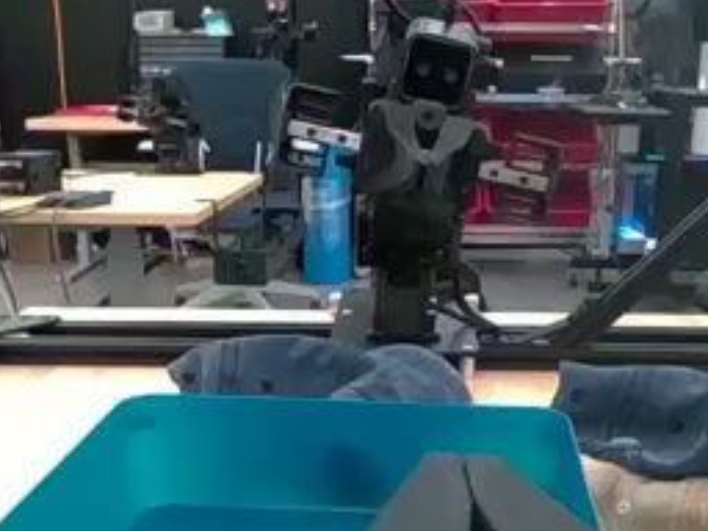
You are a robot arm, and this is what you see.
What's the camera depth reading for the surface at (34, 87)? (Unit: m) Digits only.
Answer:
3.79
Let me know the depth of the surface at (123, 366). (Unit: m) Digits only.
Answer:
0.77
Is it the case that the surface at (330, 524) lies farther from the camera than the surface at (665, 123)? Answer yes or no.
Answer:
no
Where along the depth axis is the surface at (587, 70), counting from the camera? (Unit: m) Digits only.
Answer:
3.64
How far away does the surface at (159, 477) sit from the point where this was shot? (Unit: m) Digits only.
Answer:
0.50
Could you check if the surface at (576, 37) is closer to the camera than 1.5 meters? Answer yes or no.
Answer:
no
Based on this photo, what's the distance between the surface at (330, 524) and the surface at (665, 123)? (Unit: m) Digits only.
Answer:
3.27
